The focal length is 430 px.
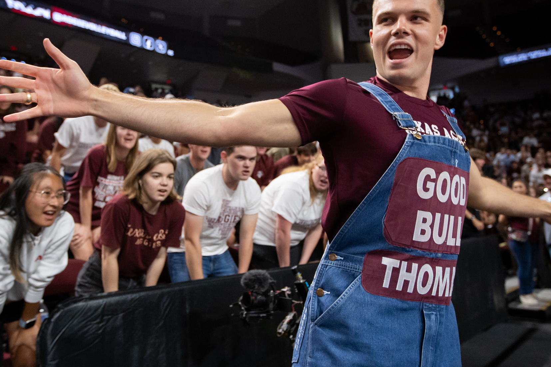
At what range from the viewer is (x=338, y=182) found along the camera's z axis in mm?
1203

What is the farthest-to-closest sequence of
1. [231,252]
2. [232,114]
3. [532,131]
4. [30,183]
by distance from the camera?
[532,131] > [231,252] > [30,183] > [232,114]

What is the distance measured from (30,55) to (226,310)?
14570 mm

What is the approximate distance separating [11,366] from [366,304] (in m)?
2.44

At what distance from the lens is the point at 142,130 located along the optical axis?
102cm

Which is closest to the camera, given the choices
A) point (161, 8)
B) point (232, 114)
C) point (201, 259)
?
point (232, 114)

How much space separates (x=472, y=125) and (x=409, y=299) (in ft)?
58.9

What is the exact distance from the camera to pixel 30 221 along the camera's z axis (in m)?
2.64

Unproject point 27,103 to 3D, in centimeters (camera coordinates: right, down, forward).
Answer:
(-61, -20, 106)

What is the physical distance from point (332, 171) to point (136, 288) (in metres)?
1.70

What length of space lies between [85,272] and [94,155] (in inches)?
44.4

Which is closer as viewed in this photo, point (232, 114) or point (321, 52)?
point (232, 114)

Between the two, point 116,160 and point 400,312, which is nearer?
point 400,312

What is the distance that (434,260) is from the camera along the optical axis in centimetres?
122

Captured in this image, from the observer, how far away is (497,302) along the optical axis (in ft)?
18.0

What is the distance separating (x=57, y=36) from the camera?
13883 mm

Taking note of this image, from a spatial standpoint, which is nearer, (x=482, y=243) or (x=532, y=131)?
(x=482, y=243)

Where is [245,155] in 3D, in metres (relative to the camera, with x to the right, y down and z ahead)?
(-0.24, -0.22, 3.36)

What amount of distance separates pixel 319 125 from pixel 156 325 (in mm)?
1738

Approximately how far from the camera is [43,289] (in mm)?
2619

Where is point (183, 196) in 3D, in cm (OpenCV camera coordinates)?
(-80, 11, 372)

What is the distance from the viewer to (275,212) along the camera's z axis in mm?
3823

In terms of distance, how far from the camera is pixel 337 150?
3.90 feet
